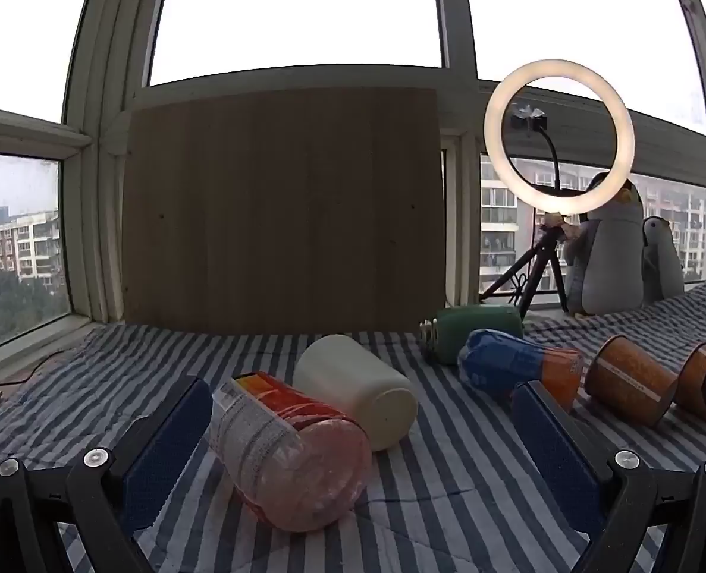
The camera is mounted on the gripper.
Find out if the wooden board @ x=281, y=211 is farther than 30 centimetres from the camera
yes

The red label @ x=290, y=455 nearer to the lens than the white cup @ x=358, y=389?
yes

